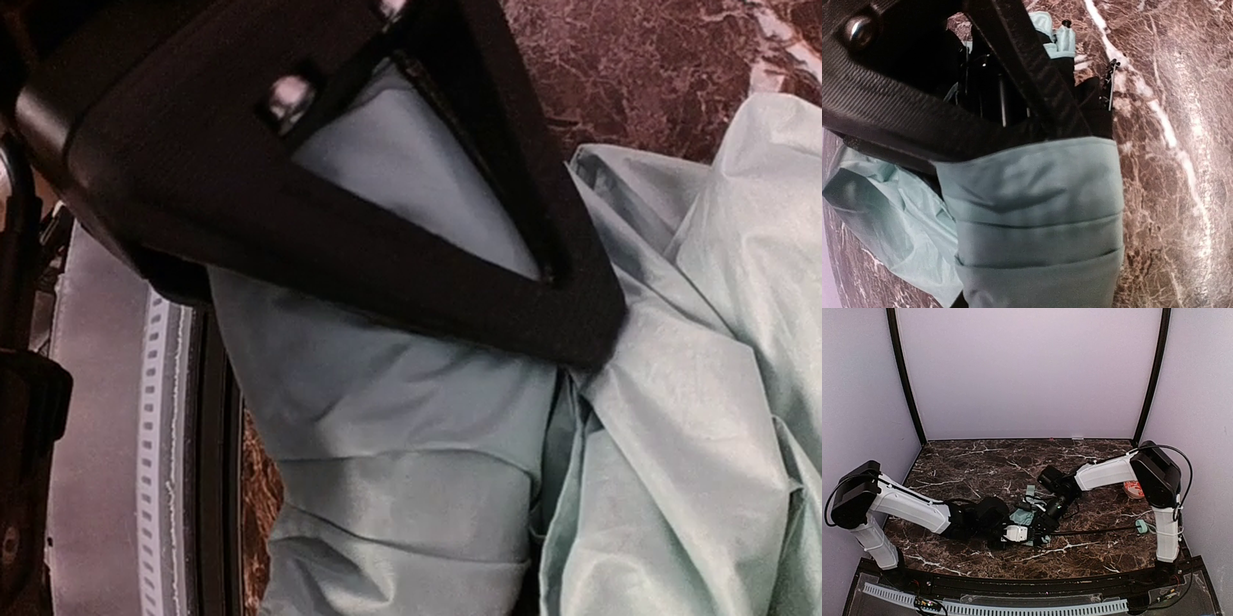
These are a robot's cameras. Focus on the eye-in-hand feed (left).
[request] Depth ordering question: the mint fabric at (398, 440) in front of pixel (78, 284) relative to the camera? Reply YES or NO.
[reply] YES
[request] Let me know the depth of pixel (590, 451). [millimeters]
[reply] Depth: 91 mm.
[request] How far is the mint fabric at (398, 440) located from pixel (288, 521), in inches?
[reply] Approximately 1.2 in.
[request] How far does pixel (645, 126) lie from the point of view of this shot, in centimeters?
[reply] 11.2 cm, roughly.
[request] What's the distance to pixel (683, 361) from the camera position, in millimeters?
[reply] The camera is 82 mm from pixel (683, 361).
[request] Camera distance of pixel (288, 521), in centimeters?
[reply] It's about 8.7 cm away.
